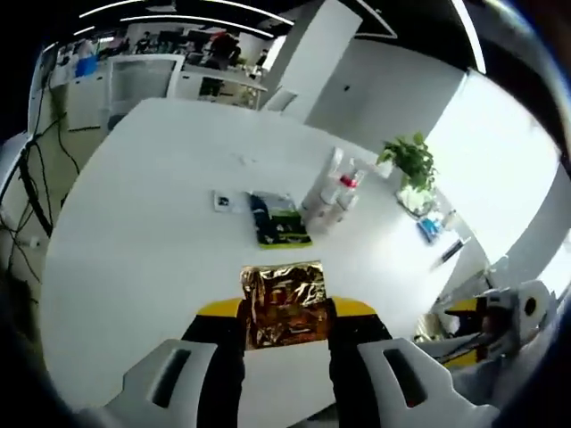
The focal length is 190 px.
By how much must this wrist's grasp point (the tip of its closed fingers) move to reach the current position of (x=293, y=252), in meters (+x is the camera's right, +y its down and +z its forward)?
(0.010, 0.022, 0.225)

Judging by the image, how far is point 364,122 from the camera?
8.559ft

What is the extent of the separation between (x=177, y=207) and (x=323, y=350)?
347 mm

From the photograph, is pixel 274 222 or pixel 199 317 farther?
pixel 274 222

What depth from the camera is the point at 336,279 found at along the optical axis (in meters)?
0.344

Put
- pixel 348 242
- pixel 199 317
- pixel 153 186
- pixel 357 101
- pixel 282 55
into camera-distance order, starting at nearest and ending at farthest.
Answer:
pixel 199 317, pixel 153 186, pixel 348 242, pixel 282 55, pixel 357 101

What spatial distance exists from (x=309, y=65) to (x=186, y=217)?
9.476ft

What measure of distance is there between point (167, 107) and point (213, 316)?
34.42 inches

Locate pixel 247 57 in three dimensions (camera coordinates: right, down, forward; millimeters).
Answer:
(-1136, -4307, 3797)

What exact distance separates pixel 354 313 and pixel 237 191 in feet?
1.204

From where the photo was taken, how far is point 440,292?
46.8cm

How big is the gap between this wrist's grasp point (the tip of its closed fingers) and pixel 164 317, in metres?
0.184

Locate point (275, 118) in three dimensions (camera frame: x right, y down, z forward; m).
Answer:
(-0.078, -0.550, 0.989)

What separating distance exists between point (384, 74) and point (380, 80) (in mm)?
151

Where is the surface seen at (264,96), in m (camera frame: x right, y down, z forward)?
(-0.355, -1.712, 2.372)

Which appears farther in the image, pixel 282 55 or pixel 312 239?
pixel 282 55

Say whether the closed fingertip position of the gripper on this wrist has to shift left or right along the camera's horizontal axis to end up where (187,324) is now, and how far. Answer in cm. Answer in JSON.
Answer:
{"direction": "left", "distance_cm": 12.7}

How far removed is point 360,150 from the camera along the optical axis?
1346 mm

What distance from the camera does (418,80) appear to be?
1727 mm

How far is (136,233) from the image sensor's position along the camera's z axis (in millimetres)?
232

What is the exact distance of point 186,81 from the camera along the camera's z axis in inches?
58.35

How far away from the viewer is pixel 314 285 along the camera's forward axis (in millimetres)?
110

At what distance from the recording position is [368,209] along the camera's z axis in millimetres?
626

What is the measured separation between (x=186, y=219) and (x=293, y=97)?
5.957 feet

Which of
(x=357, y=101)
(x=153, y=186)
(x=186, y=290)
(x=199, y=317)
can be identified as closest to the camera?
(x=199, y=317)

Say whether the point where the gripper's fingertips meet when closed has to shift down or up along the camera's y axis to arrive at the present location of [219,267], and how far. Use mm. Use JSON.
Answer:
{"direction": "down", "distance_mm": 30}

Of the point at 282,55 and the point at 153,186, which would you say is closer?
the point at 153,186
